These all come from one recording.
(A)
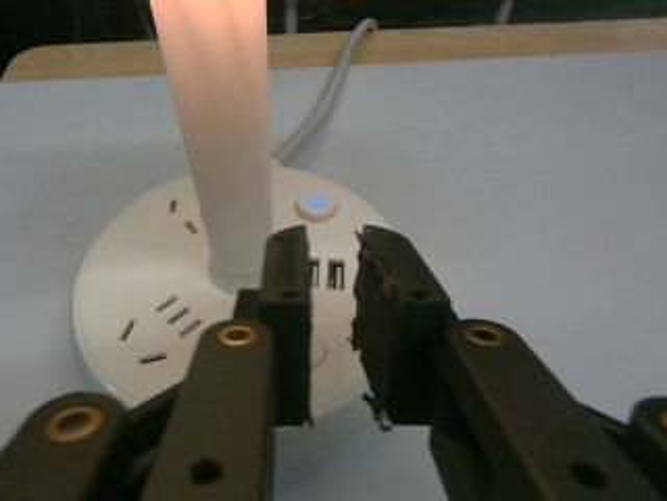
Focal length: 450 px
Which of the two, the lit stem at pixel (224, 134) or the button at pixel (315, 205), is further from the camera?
The button lies farther out.
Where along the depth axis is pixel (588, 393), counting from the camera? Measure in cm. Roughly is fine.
I'd say 17 cm.
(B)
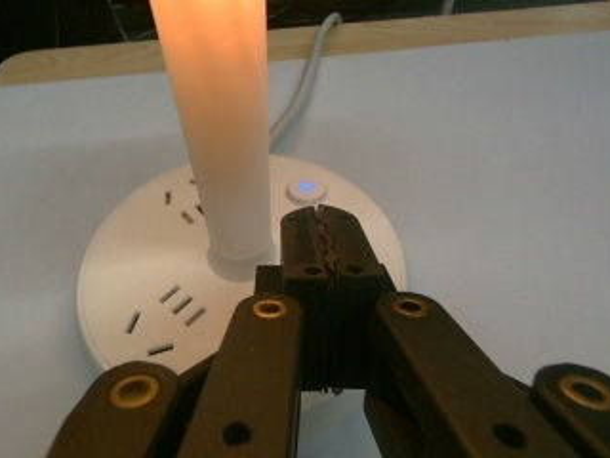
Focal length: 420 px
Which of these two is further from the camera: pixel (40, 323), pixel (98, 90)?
Pixel (98, 90) is the farther one.
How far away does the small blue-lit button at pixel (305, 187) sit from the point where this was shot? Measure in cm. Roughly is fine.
It's 17 cm away.
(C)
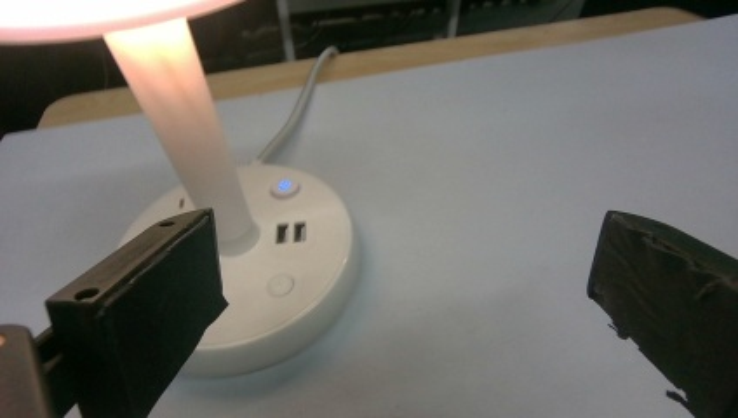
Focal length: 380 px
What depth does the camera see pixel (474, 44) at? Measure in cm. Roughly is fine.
The camera is 44 cm from pixel (474, 44).
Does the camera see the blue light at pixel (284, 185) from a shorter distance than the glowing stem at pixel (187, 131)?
nope
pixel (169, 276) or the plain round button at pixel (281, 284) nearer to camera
Pixel (169, 276) is closer to the camera.
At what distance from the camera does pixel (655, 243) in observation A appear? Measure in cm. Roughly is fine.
About 22 cm.
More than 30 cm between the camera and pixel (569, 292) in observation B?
nope
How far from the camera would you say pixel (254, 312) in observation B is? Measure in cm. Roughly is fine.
Pixel (254, 312) in observation B sits about 7 cm away.
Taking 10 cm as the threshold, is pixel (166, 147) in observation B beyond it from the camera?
yep
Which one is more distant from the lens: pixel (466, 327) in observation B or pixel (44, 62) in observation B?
Pixel (44, 62) in observation B, it's more distant.
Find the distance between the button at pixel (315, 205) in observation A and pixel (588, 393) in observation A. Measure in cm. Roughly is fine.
Roughly 12 cm in a straight line.
